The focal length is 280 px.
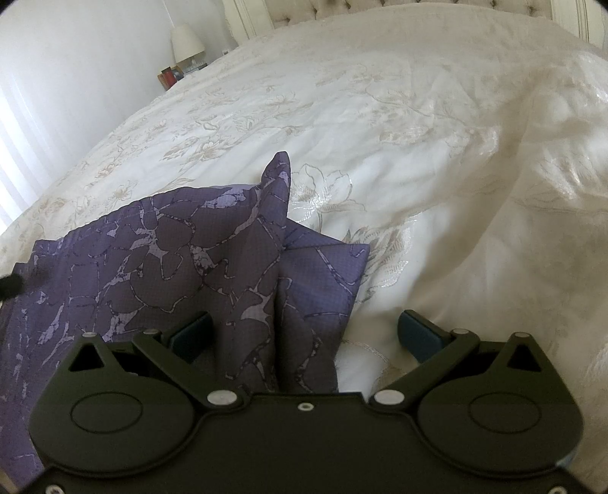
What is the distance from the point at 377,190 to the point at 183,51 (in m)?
1.80

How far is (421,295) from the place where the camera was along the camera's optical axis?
136mm

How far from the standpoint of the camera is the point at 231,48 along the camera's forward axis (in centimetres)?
135.3

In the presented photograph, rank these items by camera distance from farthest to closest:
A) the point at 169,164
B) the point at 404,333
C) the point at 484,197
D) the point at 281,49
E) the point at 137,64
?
the point at 137,64 → the point at 281,49 → the point at 169,164 → the point at 484,197 → the point at 404,333

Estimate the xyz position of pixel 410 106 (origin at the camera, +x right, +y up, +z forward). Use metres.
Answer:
(0.116, 0.168, 0.273)

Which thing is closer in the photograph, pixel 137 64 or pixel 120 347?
pixel 120 347

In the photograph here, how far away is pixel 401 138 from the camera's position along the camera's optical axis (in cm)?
23.5

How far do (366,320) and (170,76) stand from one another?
5.814ft

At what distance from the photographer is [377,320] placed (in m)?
0.14

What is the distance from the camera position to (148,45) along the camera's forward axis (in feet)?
4.00

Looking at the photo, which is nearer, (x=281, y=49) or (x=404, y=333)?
(x=404, y=333)

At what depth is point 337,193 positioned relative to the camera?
20.7cm

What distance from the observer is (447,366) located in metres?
0.07

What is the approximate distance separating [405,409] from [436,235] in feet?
0.40

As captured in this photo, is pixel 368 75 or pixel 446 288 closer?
pixel 446 288

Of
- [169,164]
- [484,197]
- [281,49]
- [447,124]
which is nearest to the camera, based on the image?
[484,197]

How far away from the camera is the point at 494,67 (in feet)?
1.00

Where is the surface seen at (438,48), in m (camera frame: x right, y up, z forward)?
(0.263, 0.419, 0.415)

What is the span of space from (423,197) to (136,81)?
6.179 ft

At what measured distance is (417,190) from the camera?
0.18 metres

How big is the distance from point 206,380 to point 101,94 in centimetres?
183.8

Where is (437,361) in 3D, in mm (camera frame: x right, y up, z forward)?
(37, -30, 70)

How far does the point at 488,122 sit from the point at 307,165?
187mm
